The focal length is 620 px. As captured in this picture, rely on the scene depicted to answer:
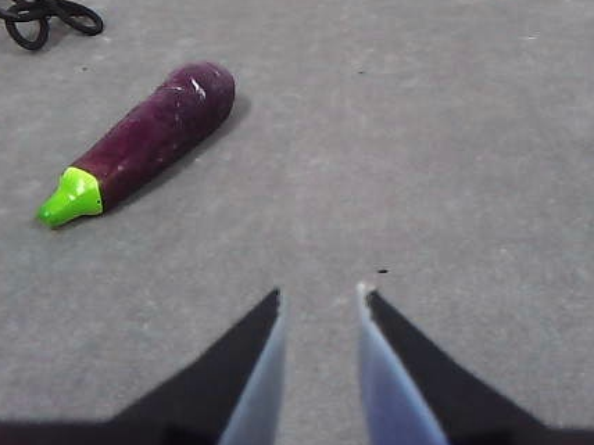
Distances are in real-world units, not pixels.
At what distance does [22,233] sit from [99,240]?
1.60 inches

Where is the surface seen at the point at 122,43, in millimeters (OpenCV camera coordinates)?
(-152, -157, 548)

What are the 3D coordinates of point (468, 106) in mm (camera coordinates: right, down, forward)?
(128, -87, 456)

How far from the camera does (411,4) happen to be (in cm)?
63.9

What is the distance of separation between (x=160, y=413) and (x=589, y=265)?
0.285 meters

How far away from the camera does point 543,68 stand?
510mm

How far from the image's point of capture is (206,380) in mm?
90

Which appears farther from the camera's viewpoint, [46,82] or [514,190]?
[46,82]

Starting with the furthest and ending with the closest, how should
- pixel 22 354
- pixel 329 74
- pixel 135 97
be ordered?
1. pixel 329 74
2. pixel 135 97
3. pixel 22 354

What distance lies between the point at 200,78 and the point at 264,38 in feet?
0.591

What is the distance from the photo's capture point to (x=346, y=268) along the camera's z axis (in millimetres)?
314

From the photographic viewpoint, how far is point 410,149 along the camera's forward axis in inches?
16.00

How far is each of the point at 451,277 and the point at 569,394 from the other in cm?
7.6

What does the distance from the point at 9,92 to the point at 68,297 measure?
240mm

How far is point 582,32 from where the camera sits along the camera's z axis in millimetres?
576

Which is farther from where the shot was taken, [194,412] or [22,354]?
[22,354]

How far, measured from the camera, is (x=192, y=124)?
388 millimetres

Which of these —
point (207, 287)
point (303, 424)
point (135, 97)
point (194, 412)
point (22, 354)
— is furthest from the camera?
point (135, 97)

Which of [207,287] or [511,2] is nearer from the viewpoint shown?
[207,287]

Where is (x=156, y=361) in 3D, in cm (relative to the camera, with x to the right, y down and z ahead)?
(-5.9, 5.8, 27.0)

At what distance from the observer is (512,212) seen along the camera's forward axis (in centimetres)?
35.1

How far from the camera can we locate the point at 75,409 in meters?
0.252
